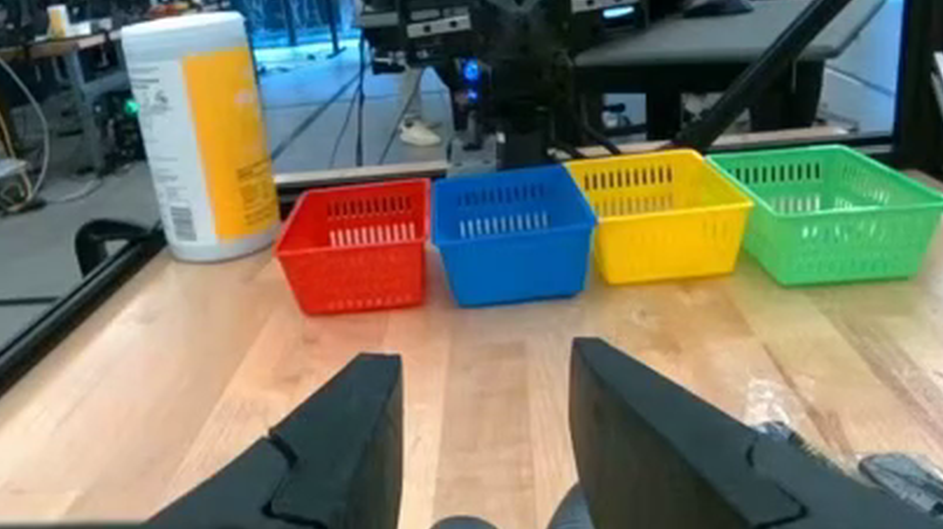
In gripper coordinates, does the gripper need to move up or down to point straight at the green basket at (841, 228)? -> Down.
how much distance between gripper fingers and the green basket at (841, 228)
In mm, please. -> 444 millimetres.
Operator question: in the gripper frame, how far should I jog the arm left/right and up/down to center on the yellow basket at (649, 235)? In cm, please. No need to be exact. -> Right: 15 centimetres and down: 12 centimetres.
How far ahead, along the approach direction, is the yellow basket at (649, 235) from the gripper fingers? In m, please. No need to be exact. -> 0.39 metres.
